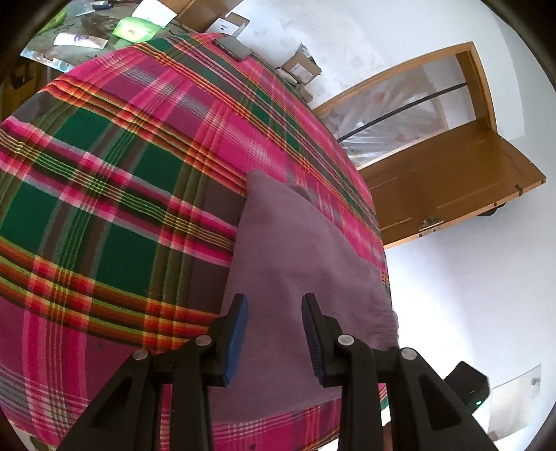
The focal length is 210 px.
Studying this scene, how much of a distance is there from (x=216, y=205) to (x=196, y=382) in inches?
5.66

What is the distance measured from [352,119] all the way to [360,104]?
0.170m

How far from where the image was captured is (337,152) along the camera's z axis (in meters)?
0.573

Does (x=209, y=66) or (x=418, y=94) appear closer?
(x=209, y=66)

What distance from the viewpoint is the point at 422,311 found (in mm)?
1120

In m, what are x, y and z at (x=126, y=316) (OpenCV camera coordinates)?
(-0.085, 0.042, 0.094)

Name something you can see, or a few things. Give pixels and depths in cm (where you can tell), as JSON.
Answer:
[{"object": "purple garment", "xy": [295, 250]}, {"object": "plaid bedspread", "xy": [104, 194], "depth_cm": 10.1}, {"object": "phone", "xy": [231, 47]}]

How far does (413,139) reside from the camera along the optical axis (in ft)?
5.021

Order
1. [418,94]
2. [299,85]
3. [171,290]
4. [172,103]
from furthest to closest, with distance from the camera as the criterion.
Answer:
[418,94]
[299,85]
[172,103]
[171,290]

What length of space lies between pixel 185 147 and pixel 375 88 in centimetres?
180.8

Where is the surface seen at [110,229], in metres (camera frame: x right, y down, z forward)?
(-0.100, -0.008, 0.101)

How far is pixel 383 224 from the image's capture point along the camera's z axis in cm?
131.2

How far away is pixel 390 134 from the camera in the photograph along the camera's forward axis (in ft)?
5.094

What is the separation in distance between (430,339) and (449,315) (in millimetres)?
194

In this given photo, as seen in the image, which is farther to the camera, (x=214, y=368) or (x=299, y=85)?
(x=299, y=85)

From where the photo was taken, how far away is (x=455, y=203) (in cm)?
94.3

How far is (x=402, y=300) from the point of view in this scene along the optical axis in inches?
49.19

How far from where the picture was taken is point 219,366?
0.064m
